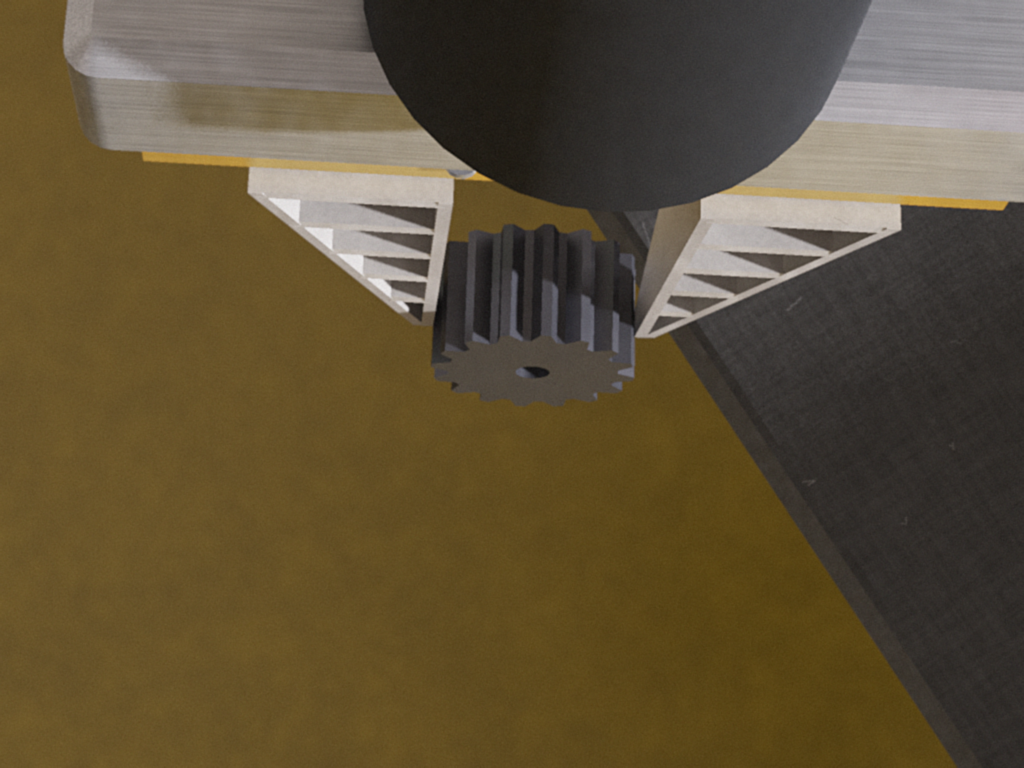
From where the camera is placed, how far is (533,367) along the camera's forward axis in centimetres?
41.5

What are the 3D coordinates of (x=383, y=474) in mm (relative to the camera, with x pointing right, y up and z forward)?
(-82, -58, 1505)

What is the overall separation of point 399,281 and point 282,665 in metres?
1.110

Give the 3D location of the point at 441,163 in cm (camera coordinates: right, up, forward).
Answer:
(-1.0, 3.0, 32.5)

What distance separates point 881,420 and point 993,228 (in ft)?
0.184

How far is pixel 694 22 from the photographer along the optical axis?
9.83 inches

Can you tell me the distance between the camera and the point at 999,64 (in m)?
0.310

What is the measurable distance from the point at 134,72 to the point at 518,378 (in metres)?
0.128

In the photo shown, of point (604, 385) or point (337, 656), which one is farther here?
point (337, 656)

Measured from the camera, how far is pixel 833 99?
30.8cm

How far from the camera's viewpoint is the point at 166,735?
1.470 metres

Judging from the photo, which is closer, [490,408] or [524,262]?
[524,262]

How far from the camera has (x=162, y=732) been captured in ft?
4.824

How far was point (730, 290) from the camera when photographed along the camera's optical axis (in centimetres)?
38.2

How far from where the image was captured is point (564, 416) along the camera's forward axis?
151.4cm

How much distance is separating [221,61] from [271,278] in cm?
123.2

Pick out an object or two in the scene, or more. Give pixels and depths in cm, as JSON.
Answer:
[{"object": "gear", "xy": [535, 316], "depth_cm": 39.8}]
